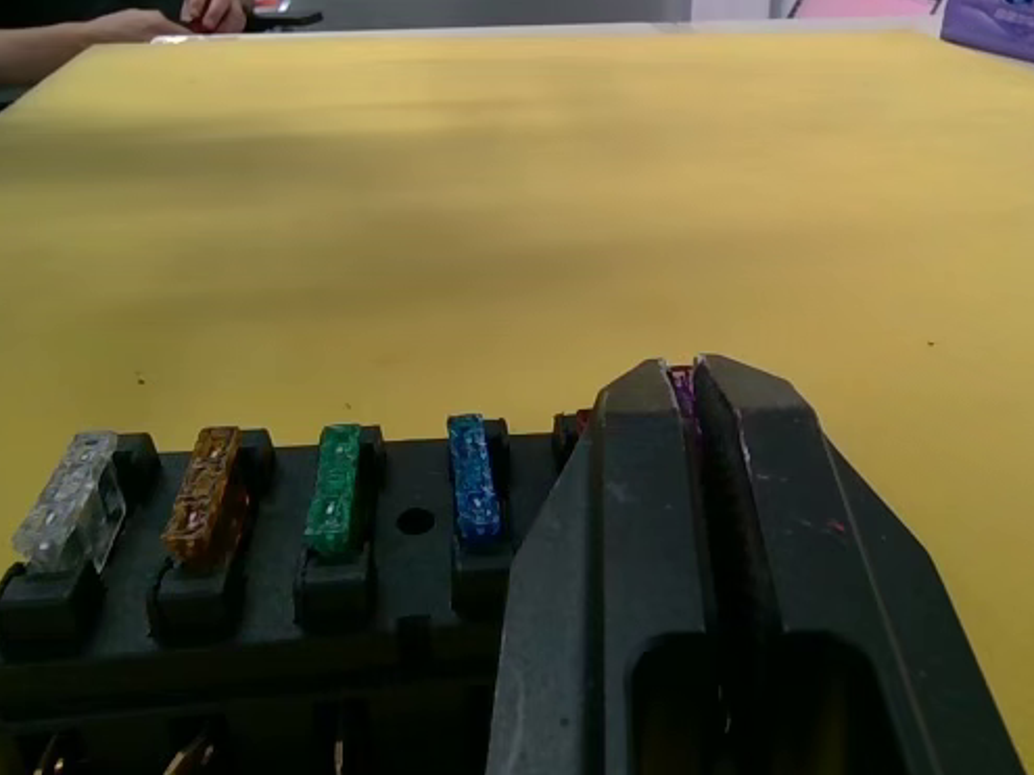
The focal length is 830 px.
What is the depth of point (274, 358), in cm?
17.5
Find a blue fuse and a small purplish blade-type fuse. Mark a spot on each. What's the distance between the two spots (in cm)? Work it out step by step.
Blue fuse: at (477, 514), depth ≈ 10.1 cm
Small purplish blade-type fuse: at (74, 525), depth ≈ 9.5 cm
Difference in the image plane ≈ 4.6 cm
Depth difference = 10.1 - 9.5 = 0.6 cm
Distance = sqrt(difference in the image plane^2 + depth difference^2) = sqrt(4.6^2 + 0.6^2) = 4.6 cm
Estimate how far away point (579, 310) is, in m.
0.195
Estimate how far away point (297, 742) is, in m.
0.097
